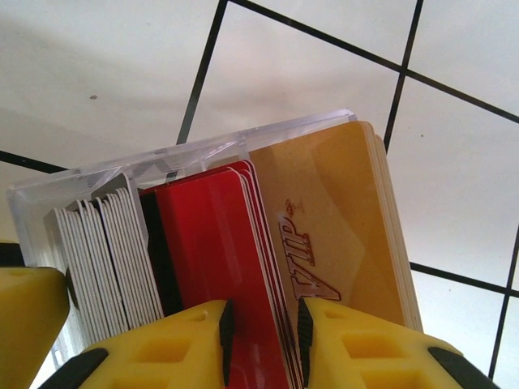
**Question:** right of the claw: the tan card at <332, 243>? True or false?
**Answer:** True.

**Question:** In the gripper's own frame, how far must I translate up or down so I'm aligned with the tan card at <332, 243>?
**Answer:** The up/down move of the end effector in its own frame that lines it up with the tan card at <332, 243> is 2.0 cm up.

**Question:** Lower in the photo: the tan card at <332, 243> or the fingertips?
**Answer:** The fingertips are lower in the photo.

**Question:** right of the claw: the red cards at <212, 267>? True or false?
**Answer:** False.

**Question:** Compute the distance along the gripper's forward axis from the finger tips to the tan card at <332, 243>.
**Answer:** The gripper's remaining advance to be level with the tan card at <332, 243> is 0.7 cm.

